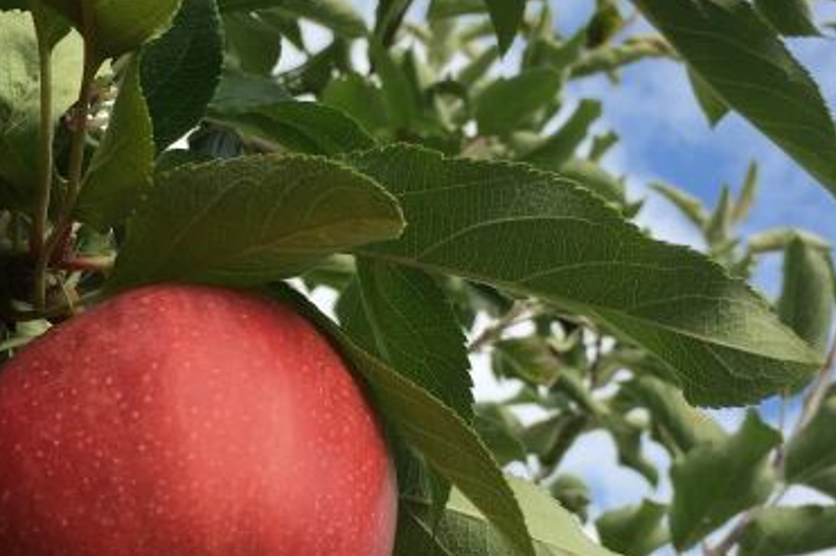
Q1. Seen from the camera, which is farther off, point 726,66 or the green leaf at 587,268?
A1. point 726,66

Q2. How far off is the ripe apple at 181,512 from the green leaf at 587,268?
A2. about 8.7 cm

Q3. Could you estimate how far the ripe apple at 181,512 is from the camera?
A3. about 44.1 cm

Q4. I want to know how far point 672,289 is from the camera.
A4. about 47.0 cm

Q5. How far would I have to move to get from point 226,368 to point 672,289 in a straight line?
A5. about 8.3 cm

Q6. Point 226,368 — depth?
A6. about 45.1 cm

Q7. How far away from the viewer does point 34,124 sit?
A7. about 47.1 cm

